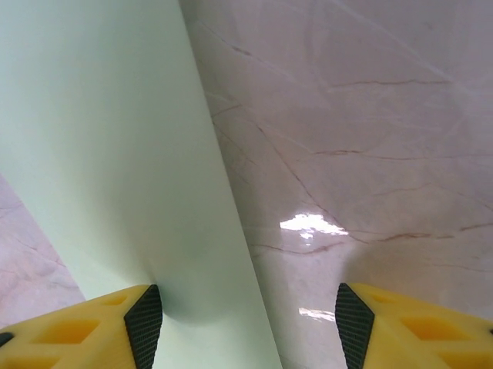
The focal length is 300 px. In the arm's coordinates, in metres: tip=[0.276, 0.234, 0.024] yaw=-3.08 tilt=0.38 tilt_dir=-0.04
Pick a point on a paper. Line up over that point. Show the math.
Paper: at (100, 154)
Going straight down, the gripper lands at: (263, 269)
Offset right in the image ≈ -0.054 m
Offset up in the image ≈ 0.039 m
Image right, in the arm's axes = (cos(yaw), sin(yaw)) = (cos(-3.08), sin(-3.08)) = (-0.998, -0.062)
Image up, in the arm's axes = (-sin(yaw), cos(yaw)) = (0.062, -0.998)
Move = offset right × image right + offset up × image up = -0.054 × (-0.998, -0.062) + 0.039 × (0.062, -0.998) = (0.056, -0.036) m
Target = tip + move = (0.276, 0.234) + (0.056, -0.036) = (0.332, 0.198) m
Length of the move = √(0.056² + (-0.036)²) = 0.067 m
Lined up before the move (within 0.02 m)? 0.067 ≥ 0.02, so no
